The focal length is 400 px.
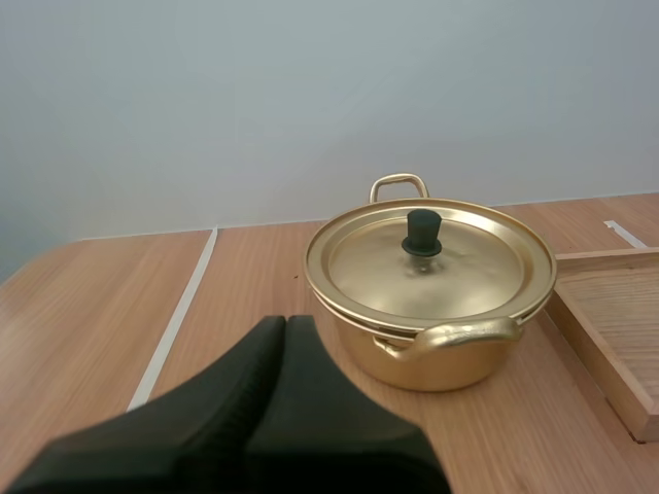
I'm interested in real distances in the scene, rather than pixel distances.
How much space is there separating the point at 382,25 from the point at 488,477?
0.38 meters

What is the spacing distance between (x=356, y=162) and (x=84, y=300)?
0.32 m

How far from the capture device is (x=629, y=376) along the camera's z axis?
24.1cm

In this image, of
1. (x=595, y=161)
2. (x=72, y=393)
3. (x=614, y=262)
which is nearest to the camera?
(x=72, y=393)

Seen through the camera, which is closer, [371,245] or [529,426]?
[529,426]

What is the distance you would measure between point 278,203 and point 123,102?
195 millimetres

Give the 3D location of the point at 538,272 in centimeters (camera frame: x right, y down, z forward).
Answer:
(13.0, 1.7, 25.8)

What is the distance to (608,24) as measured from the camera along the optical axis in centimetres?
39.3

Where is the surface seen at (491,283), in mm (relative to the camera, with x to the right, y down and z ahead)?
(98, 24, 254)

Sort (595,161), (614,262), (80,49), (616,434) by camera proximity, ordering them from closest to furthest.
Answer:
1. (616,434)
2. (614,262)
3. (80,49)
4. (595,161)

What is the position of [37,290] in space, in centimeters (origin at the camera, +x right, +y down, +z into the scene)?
(-31.4, 4.7, 41.6)

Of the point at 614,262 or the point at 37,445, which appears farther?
the point at 614,262

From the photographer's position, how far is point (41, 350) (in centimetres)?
33.7

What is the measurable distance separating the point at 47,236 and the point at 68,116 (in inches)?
6.46

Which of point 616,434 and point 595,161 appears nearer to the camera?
point 616,434

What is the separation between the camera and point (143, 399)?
284mm

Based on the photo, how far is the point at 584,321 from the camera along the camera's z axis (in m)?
0.28

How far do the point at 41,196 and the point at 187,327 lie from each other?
0.917 feet

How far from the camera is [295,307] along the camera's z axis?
36.2 centimetres

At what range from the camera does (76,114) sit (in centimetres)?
42.0

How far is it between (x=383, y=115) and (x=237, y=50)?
0.16 m

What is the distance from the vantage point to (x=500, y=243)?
296 millimetres

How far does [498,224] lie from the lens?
31.0cm
